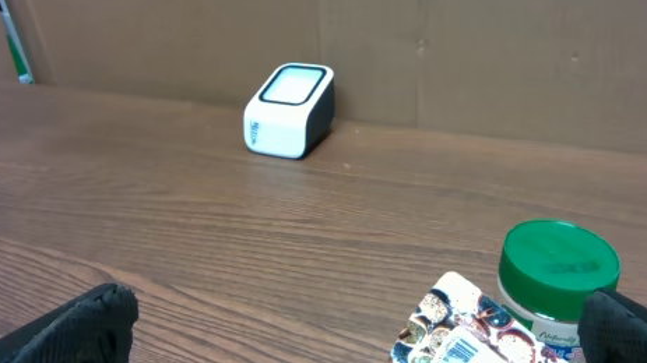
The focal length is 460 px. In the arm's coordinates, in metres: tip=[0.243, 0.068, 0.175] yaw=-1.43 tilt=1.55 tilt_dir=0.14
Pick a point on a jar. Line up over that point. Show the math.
Jar: at (559, 274)
Going straight down, the gripper lands: below the picture
Error right in the picture ≈ 0.106 m
Error up in the picture ≈ 0.127 m
Picture right, in the arm's axes = (cos(yaw), sin(yaw)) = (cos(-1.43), sin(-1.43)) = (0.140, -0.990)
Picture up, in the arm's axes = (-sin(yaw), cos(yaw)) = (0.990, 0.140)
Move = error right × picture right + error up × picture up = 0.106 × (0.140, -0.990) + 0.127 × (0.990, 0.140) = (0.141, -0.087) m
Target = tip + move = (0.243, 0.068) + (0.141, -0.087) = (0.384, -0.019) m
Distance to move = √(0.141² + (-0.087)²) = 0.166 m
Lined up before the move (within 0.02 m)? 0.166 ≥ 0.02, so no
